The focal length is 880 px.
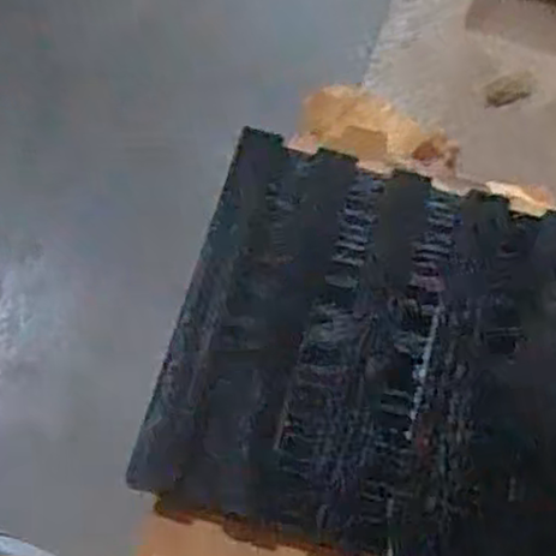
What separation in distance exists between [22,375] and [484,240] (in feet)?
1.63

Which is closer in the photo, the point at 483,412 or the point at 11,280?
the point at 483,412

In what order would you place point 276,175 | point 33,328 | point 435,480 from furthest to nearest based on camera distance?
point 33,328 → point 276,175 → point 435,480

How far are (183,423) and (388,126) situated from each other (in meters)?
0.18

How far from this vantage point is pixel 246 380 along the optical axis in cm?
37.4

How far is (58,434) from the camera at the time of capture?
75.7 cm

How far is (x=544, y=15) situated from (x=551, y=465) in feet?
1.00

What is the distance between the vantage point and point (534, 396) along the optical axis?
385 mm

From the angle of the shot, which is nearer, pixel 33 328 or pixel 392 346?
pixel 392 346

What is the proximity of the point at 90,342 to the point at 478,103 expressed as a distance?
422 mm

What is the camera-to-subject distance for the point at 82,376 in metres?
0.78

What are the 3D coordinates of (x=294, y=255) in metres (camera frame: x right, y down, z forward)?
(0.007, -0.010, 0.398)

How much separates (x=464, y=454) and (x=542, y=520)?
1.60 inches

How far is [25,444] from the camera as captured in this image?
749 mm

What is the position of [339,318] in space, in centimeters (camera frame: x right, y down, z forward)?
(2.7, 1.8, 39.2)

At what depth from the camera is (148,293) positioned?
820 mm

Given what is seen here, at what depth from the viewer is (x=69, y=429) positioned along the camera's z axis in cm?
76.0

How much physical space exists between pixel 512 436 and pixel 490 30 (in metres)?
0.28

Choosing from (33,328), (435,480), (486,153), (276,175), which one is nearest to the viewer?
(435,480)

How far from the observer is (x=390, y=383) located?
0.38m

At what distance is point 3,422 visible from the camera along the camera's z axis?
0.76 m

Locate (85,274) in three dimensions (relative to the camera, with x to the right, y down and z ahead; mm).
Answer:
(-184, -3, 829)

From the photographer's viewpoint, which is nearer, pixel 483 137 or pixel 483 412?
pixel 483 412
